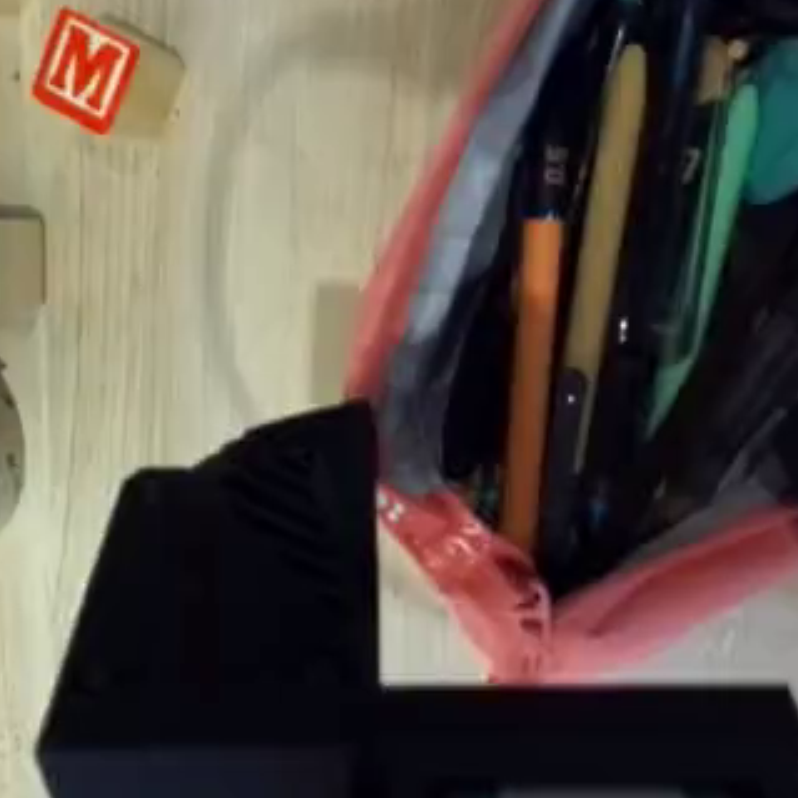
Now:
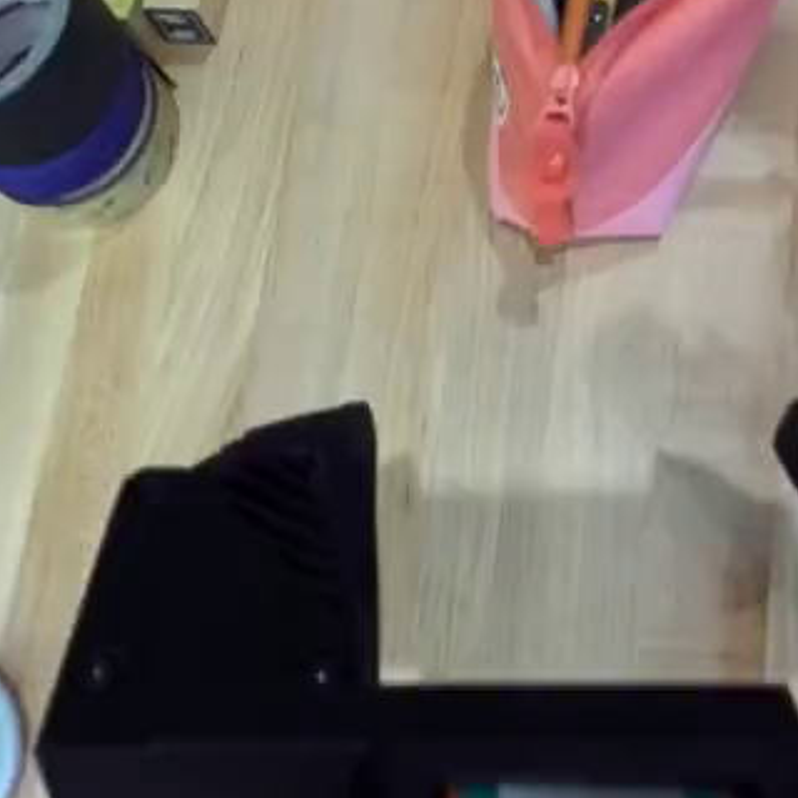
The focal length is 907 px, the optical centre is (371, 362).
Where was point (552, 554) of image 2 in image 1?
out of view
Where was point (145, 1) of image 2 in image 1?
out of view
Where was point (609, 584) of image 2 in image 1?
out of view
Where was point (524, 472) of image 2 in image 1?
out of view
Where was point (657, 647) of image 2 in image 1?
out of view
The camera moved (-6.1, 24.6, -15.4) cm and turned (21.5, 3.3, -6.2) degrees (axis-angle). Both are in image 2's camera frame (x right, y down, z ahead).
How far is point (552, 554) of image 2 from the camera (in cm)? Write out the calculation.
In image 1: out of view, so can't triangulate
Depth by eye ≈ 37.1 cm
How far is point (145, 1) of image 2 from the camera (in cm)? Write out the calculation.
In image 1: out of view, so can't triangulate
Depth by eye ≈ 43.9 cm
